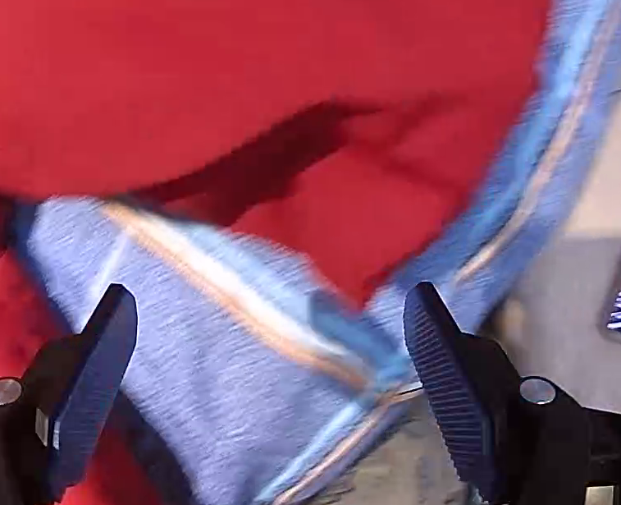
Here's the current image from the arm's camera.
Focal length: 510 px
Camera-to-point (x=52, y=431) range in inches? Leave out the unit.
=> 2.8
How far does point (x=246, y=390) lie from the point of view of this shot in inches? Leave out the unit.
=> 9.2
Distance of point (x=45, y=308) from the lens in inches? Leave out the unit.
=> 10.0
Point (x=78, y=405): less than 4.9 inches from camera?
=> Yes
Judge whether point (x=484, y=397) lies more than 6 inches away from the camera.
=> No
Estimate how far from the lens point (x=382, y=404) is. Answer in inches. Leave out the unit.
=> 9.0
How far does point (x=249, y=223) lie from the point of view of this shot in inches? Leave out the unit.
=> 8.6
